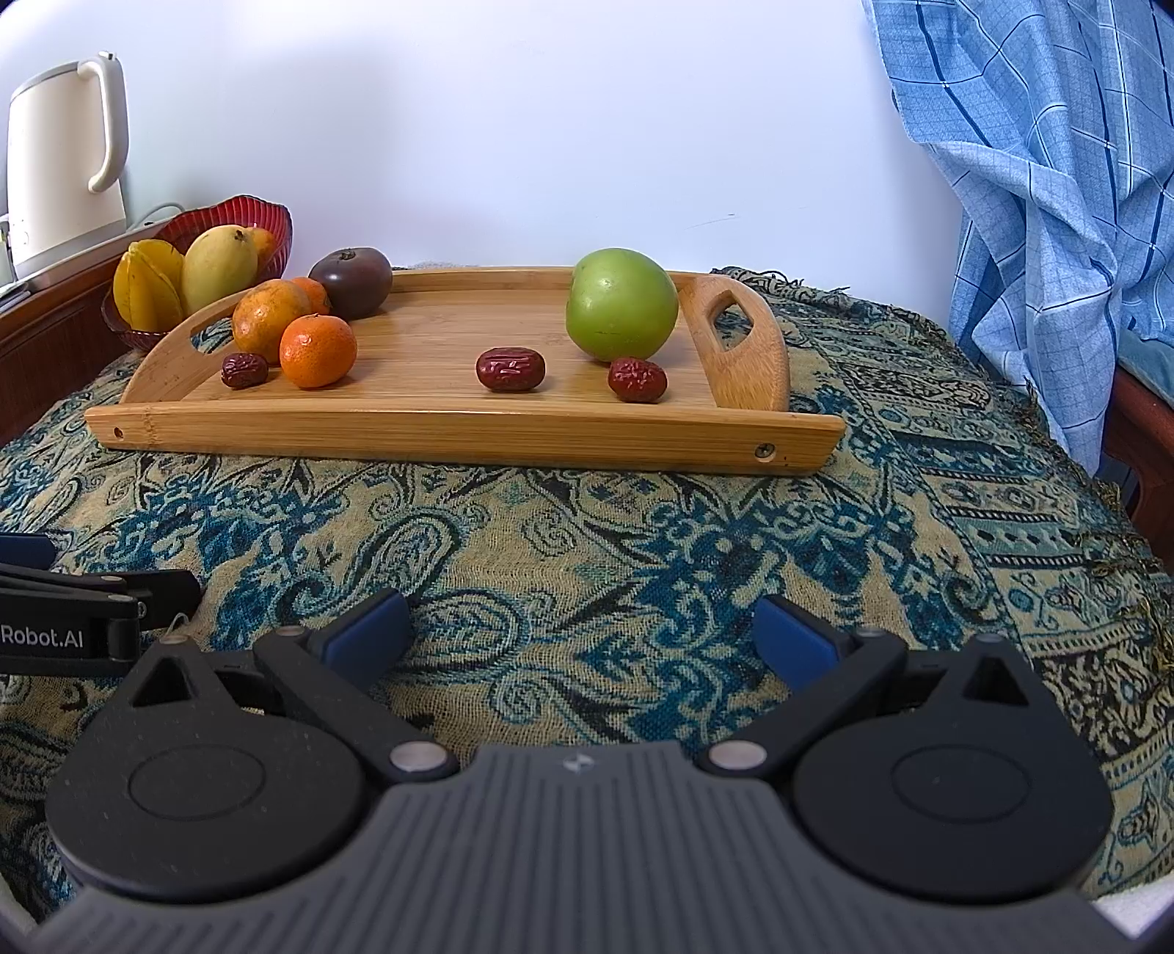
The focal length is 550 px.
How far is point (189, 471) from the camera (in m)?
0.211
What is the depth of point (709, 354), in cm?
28.6
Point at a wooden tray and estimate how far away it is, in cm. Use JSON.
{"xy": [397, 412], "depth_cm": 20.0}
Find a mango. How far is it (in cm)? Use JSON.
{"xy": [221, 260], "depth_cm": 36.8}
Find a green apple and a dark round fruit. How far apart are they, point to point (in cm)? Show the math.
Green apple: pixel (621, 306), depth ~ 24.8 cm
Dark round fruit: pixel (356, 276), depth ~ 34.6 cm
Difference in the image plane ~ 18.7 cm
Depth difference = 34.6 - 24.8 = 9.8 cm
Straight-line distance = sqrt(difference in the image plane**2 + depth difference**2) = sqrt(18.7**2 + 9.8**2) = 21.1 cm
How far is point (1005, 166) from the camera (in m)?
0.314
